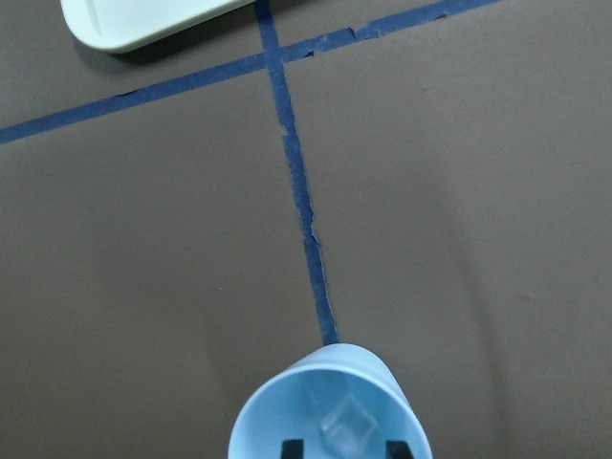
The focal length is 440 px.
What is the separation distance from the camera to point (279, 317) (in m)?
0.254

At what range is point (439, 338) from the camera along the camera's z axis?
23.9 cm

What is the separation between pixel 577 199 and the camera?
0.758 feet

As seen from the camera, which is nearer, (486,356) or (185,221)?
(486,356)

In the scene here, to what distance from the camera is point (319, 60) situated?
0.842 feet

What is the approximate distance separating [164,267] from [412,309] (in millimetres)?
148

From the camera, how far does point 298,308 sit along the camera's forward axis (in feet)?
0.829

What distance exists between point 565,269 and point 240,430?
18.0 centimetres

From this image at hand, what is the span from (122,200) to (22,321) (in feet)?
0.339

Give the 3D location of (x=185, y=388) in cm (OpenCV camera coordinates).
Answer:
(-7.2, 9.5, 26.3)

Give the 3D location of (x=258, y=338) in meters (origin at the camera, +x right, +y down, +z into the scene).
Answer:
(-0.028, 0.064, 0.256)

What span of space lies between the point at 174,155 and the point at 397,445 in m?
0.200

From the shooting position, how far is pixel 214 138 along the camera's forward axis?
0.266m

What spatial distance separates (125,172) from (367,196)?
15.0cm

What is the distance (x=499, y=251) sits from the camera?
0.775ft

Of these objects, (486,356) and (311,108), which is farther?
(311,108)

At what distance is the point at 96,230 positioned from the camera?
277 mm

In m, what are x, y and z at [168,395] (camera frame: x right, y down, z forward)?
(-0.083, 0.100, 0.264)

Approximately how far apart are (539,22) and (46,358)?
1.151 ft

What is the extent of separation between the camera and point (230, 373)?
0.258 metres

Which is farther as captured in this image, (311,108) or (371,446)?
(311,108)
